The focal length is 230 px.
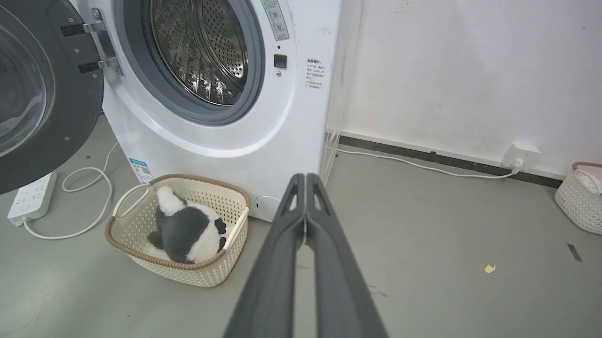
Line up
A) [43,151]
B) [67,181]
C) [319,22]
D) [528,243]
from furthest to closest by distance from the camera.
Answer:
[67,181] → [528,243] → [43,151] → [319,22]

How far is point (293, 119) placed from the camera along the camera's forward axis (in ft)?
1.459

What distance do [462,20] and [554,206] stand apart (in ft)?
2.490

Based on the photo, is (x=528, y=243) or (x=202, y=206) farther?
(x=528, y=243)

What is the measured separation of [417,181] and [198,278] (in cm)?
81.0

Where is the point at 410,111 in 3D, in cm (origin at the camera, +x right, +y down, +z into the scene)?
(42.7, -21.3, 89.0)

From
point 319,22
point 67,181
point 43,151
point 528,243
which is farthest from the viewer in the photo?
point 67,181

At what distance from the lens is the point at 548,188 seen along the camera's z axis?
2.905 ft

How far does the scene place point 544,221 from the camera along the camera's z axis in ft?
2.495

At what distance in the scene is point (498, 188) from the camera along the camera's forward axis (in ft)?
2.896

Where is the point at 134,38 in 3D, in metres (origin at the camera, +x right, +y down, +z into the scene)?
(-0.357, -0.278, 0.486)

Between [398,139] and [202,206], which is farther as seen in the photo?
[398,139]

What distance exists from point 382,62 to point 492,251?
701 millimetres

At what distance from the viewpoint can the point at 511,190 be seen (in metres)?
0.873

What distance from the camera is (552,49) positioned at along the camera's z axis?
0.652 meters

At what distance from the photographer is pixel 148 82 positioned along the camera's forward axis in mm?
526

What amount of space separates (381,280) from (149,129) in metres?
0.718

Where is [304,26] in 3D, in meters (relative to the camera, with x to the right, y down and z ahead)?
(0.008, -0.210, 0.343)

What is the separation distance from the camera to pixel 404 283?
59.1 cm

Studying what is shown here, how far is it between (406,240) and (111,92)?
2.944 feet

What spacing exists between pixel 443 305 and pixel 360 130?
2.223 feet

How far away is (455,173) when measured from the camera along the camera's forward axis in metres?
0.934

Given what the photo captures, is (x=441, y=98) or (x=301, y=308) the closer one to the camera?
(x=301, y=308)
